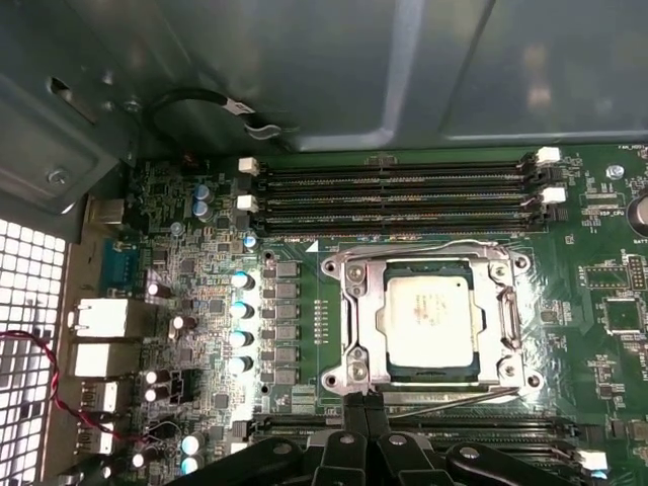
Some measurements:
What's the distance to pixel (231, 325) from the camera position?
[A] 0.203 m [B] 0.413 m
[A] 0.203 m

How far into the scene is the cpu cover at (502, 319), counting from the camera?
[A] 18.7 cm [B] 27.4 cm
[A] 18.7 cm

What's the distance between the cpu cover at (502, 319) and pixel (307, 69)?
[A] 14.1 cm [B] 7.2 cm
[A] 14.1 cm

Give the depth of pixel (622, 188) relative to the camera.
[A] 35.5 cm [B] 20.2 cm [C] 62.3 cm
[B] 20.2 cm

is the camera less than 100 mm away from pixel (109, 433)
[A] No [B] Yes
[A] No

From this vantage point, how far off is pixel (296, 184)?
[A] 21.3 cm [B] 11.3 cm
[A] 21.3 cm

